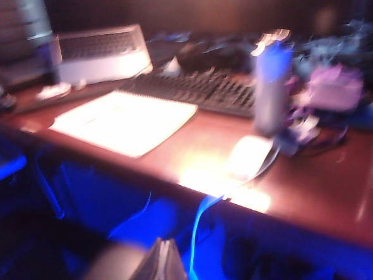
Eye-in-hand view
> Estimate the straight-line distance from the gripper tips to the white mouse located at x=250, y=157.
43.3 cm.
